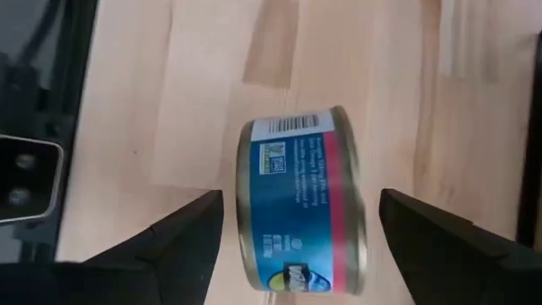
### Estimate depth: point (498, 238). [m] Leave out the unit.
0.068

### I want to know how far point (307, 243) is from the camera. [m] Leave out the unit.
0.099

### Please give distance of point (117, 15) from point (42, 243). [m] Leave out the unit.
0.151

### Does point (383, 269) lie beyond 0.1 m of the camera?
Yes.

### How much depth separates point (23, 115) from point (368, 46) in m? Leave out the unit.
0.029

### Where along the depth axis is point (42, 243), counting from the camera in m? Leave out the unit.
0.182

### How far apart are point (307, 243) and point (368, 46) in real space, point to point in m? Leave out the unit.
0.145

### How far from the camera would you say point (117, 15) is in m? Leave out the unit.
0.195

